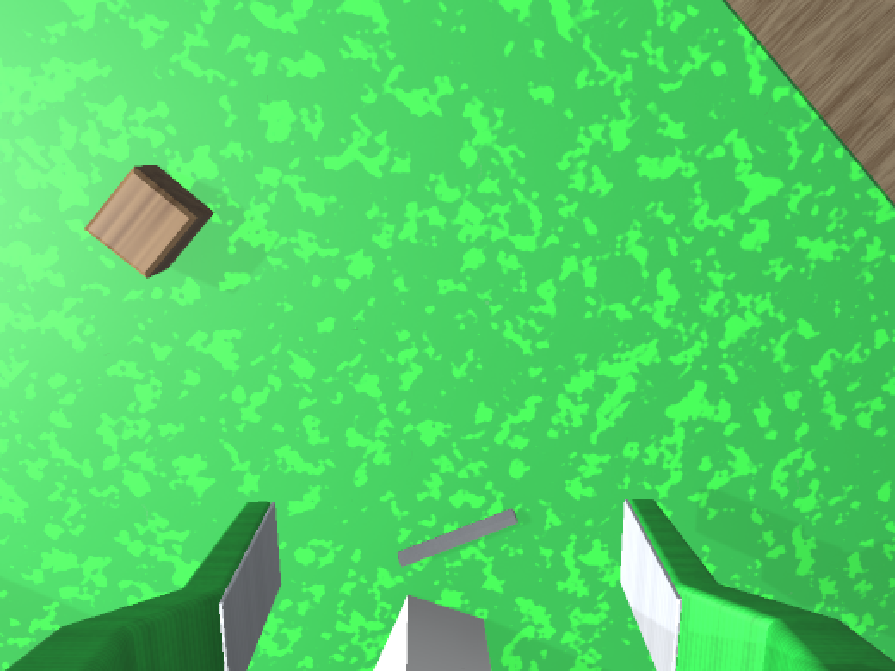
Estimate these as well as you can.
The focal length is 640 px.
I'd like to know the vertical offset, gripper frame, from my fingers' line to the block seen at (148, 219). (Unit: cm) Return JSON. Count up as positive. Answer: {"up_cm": 5.1}
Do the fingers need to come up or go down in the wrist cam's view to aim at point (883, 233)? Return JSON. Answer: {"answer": "up"}
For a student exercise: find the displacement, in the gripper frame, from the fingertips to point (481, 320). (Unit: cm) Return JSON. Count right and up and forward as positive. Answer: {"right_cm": 1.1, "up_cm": 1.4, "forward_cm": 11.0}
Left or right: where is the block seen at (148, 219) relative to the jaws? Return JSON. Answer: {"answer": "left"}
